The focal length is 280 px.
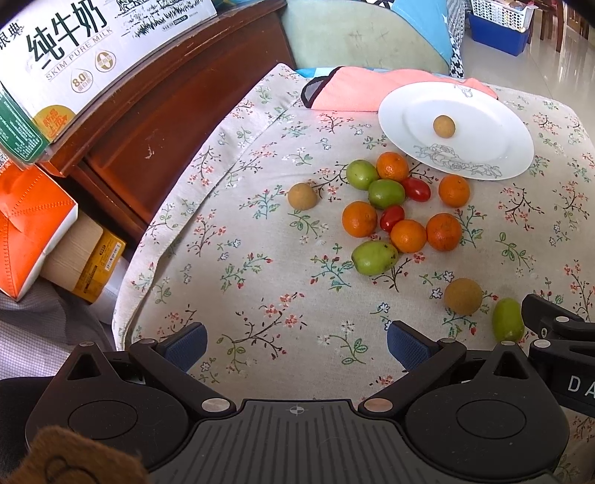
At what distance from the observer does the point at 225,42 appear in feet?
1.048

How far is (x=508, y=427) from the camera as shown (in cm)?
4.1

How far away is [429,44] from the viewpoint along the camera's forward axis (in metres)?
0.338

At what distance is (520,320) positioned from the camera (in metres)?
0.154

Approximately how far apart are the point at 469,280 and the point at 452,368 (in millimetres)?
136

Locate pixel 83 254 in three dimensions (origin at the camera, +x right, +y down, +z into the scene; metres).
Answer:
(-0.347, -0.006, 0.350)

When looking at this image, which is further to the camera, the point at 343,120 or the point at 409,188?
the point at 343,120

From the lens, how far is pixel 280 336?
0.223 meters

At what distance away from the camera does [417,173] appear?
0.265 m

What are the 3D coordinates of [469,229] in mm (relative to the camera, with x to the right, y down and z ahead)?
(158, -25, 220)

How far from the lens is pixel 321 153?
1.040ft

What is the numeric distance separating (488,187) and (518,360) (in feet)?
0.757

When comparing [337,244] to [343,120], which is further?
[343,120]

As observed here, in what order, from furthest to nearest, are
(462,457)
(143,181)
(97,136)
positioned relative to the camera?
(143,181)
(97,136)
(462,457)

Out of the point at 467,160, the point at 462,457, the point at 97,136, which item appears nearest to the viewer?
the point at 462,457

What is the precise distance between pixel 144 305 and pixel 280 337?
0.558 feet

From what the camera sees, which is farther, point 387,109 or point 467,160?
point 387,109

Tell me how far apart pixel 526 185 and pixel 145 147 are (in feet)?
1.479

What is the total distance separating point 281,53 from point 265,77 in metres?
0.094

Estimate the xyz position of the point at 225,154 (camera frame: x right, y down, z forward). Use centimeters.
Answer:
(-9.9, -14.0, 35.1)

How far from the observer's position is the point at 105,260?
1.335 ft

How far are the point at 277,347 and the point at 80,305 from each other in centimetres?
39.4

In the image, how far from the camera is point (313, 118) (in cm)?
36.5
